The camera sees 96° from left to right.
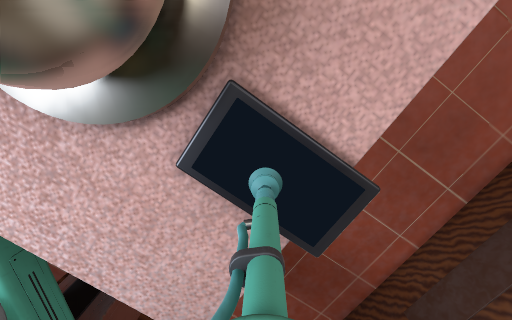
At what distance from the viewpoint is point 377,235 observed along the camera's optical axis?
3.682 feet

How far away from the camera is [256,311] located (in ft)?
0.273

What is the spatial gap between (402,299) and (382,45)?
1256mm

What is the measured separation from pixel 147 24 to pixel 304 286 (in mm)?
1346

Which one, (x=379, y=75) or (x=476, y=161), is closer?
(x=379, y=75)

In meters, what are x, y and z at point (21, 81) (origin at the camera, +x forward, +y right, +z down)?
(0.141, -0.143, -0.048)

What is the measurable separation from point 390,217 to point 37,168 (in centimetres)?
124.1

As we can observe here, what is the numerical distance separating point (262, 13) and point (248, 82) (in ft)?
0.188

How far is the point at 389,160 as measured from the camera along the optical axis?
3.353 feet

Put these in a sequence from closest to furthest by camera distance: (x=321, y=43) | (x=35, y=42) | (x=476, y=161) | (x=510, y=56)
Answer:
1. (x=35, y=42)
2. (x=321, y=43)
3. (x=510, y=56)
4. (x=476, y=161)

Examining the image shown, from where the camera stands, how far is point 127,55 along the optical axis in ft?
0.510

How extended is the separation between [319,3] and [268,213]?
0.178 meters

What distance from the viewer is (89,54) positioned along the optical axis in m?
0.136

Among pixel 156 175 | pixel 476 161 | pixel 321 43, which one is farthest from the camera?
pixel 476 161

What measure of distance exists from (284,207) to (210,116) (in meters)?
0.113

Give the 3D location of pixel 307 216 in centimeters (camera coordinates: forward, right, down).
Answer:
(23.3, 5.2, 5.7)

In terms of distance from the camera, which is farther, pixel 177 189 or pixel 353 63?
pixel 177 189

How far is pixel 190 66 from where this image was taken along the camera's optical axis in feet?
0.651

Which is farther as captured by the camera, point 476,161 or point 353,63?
point 476,161

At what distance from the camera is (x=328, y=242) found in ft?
0.794

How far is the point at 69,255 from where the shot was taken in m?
0.272

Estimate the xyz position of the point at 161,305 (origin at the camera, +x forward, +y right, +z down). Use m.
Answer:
(0.287, -0.117, 0.180)

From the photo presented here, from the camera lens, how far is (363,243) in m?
1.137
